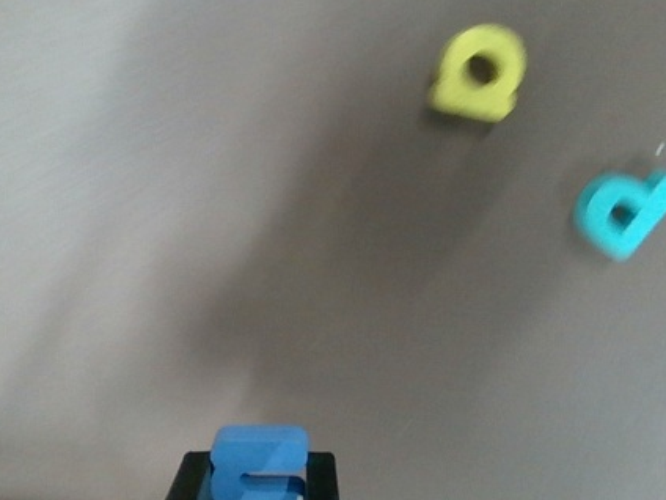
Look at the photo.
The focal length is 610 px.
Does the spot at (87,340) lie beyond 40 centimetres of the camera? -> No
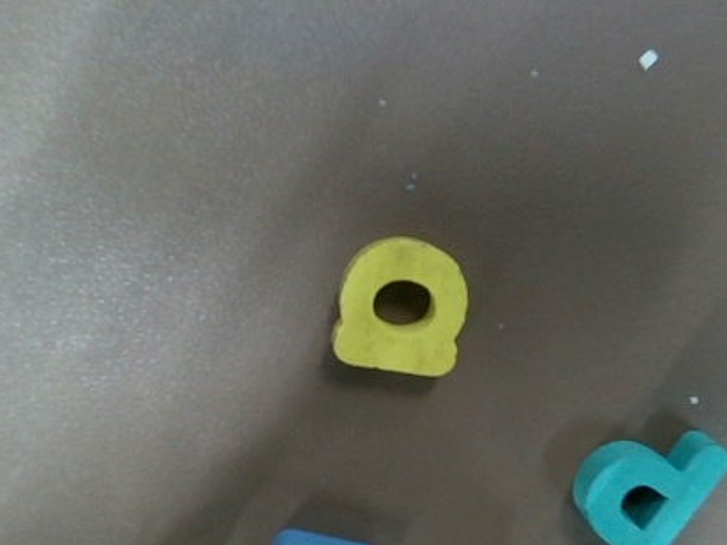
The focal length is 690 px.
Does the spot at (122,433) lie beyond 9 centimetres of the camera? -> Yes
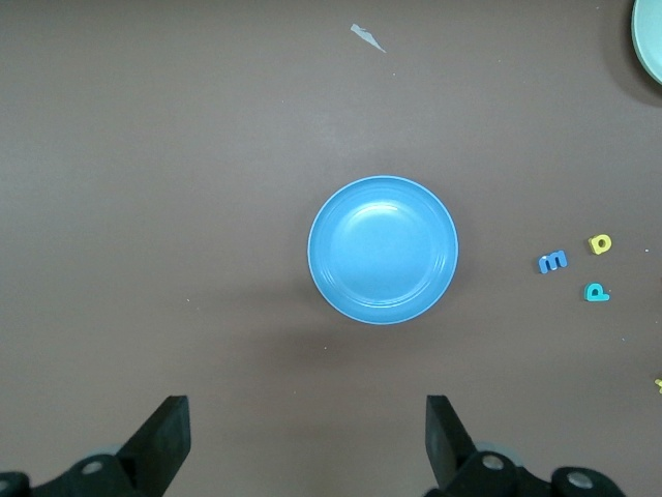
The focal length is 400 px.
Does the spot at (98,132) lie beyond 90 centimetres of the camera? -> No
